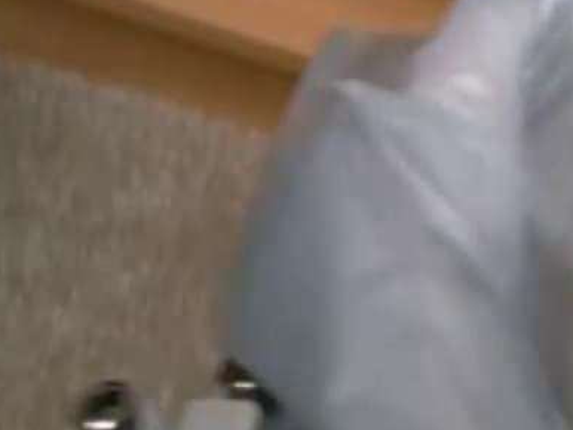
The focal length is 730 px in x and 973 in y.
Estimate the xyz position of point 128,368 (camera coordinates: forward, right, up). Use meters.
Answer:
(0.402, -0.080, -0.060)

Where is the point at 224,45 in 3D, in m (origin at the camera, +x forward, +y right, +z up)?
(0.437, -0.034, 0.074)

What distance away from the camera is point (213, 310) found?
42.4 cm

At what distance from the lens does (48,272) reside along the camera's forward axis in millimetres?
415

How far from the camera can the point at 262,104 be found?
18.17 inches

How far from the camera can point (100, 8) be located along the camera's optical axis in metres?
0.433

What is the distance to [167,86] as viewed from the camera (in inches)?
18.30

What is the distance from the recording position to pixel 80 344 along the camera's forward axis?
0.402 metres

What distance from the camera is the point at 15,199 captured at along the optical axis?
0.428 metres

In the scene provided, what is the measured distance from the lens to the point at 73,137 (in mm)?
450

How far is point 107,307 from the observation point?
16.23 inches

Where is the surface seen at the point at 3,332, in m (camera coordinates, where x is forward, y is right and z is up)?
(0.397, -0.139, -0.044)
